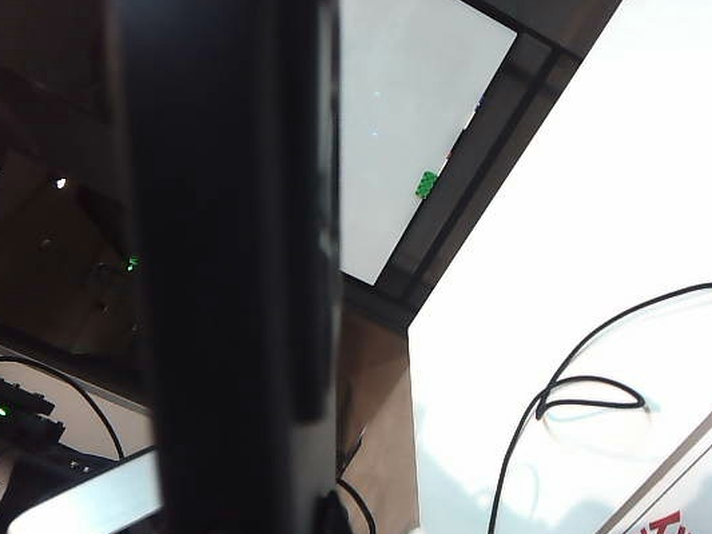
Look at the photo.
- What is the depth value of the phone at (227, 231) (millimeters)? Tell me briefly.
- The distance from the camera to the phone at (227, 231) is 56mm.
- So how far is the point at (453, 279) from the table at (573, 397) (millimeters)? Tell me briefly.
- Going straight from the point at (453, 279) to the table at (573, 397) covers 370mm.
- how far away is the table at (573, 397) from the camera in this shot
Give it in millimeters. Tell me briefly.
- The table at (573, 397) has a depth from the camera of 420mm.
- Can you tell how far the point at (543, 140) is from the camera (millimeters)? Tell me briefly.
- The range from the camera to the point at (543, 140) is 721mm.
